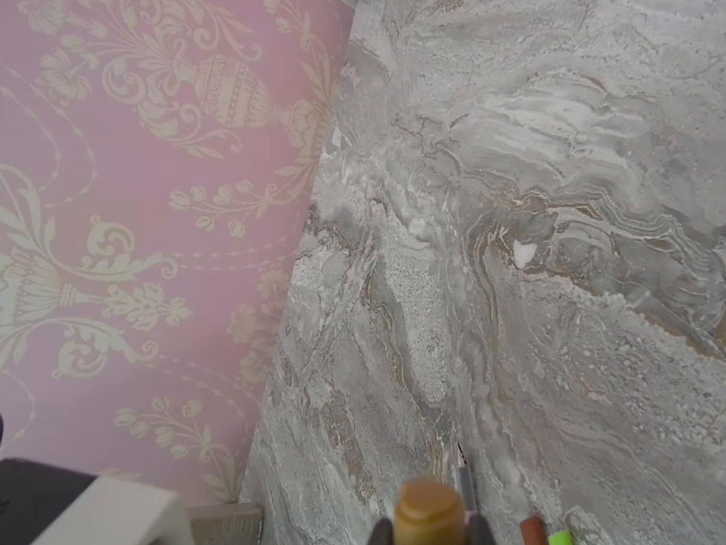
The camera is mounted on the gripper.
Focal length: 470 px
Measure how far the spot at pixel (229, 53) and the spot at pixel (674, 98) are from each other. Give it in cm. 55.0 centimeters
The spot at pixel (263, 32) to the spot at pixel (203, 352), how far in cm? 40.8 centimeters
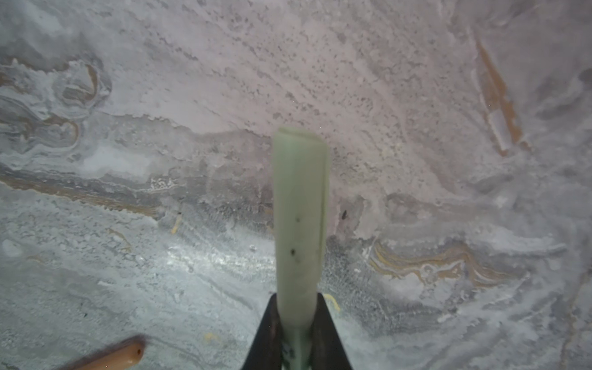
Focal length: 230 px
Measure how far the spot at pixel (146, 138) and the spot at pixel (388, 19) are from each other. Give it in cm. 12.4 centimeters
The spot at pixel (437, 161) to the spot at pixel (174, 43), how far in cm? 13.5 centimeters
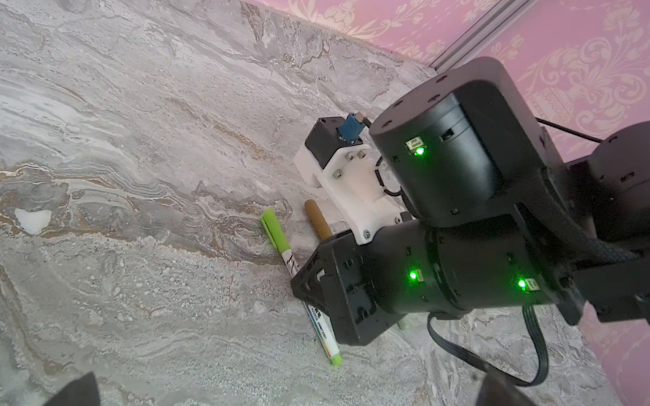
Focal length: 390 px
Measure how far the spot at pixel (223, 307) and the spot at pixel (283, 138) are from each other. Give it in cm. 20.3 centimeters
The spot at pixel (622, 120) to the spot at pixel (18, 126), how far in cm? 82.6 centimeters
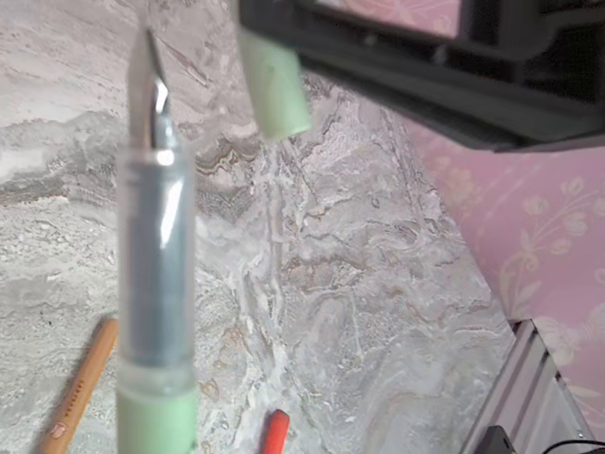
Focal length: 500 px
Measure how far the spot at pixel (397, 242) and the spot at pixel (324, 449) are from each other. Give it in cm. 24.8 centimeters
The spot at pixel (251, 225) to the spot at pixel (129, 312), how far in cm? 34.4 centimeters
